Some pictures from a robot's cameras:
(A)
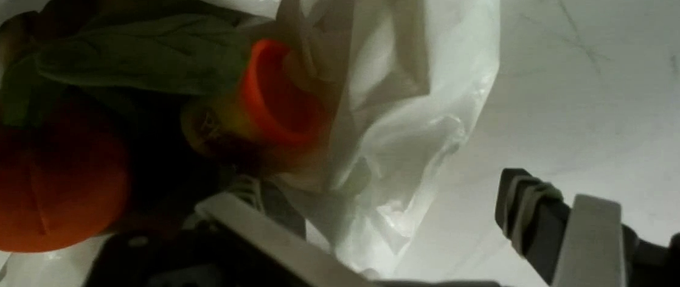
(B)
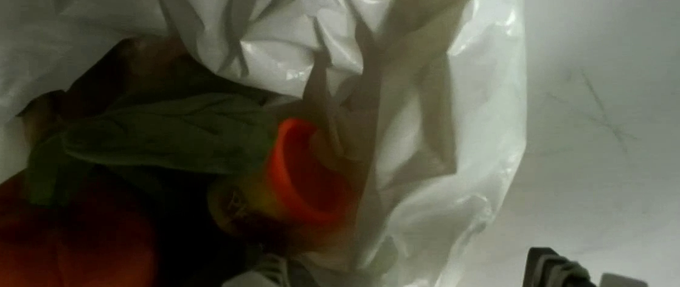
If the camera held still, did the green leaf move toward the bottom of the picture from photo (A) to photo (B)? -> yes
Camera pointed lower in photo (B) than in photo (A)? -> no
